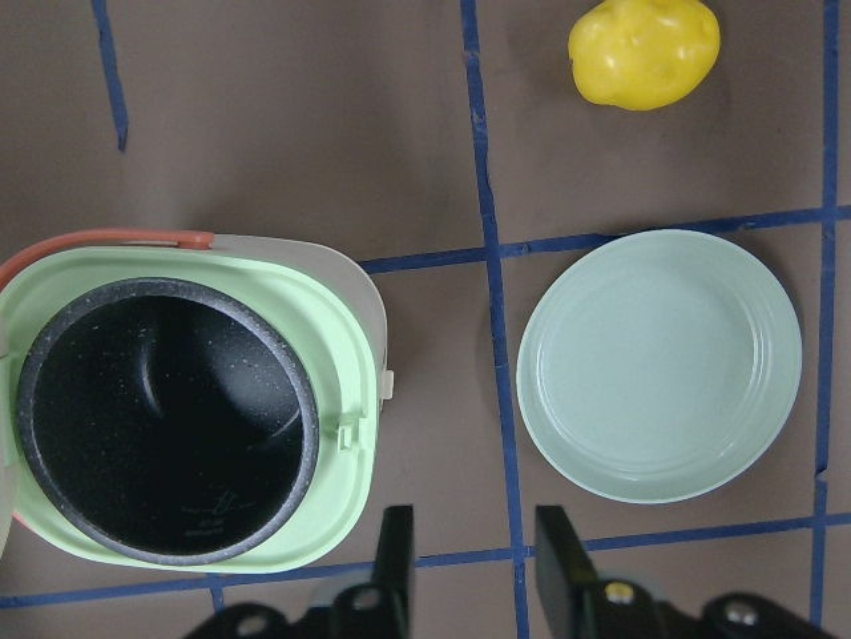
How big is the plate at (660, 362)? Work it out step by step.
Actual size ≈ 20.4 cm
Opposite edges: (517, 366), (801, 366)
Size in the image = 801 - 517 = 284 px
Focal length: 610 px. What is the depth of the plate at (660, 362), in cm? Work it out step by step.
Distance = focal length × actual size / size in the image = 610 × 20.4 / 284 = 43.8 cm
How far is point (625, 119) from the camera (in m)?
0.42
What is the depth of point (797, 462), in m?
0.47
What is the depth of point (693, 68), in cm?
37.3
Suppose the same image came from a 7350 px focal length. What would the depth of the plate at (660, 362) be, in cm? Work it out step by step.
Distance = focal length × actual size / size in the image = 7350 × 20.4 / 284 = 528.0 cm
